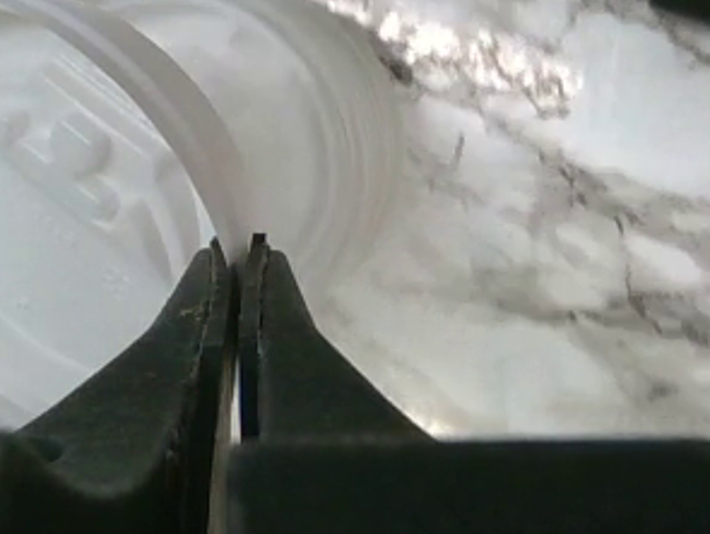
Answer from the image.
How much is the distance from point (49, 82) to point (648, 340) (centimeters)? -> Approximately 18.2 cm.
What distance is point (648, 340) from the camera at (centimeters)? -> Point (648, 340) sits about 26.7 cm away.
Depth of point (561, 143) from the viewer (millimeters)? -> 264 mm from the camera.
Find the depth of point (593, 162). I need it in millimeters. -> It's about 263 mm away.
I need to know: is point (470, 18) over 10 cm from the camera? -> Yep
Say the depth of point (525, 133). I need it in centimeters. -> Looks like 26.6 cm.
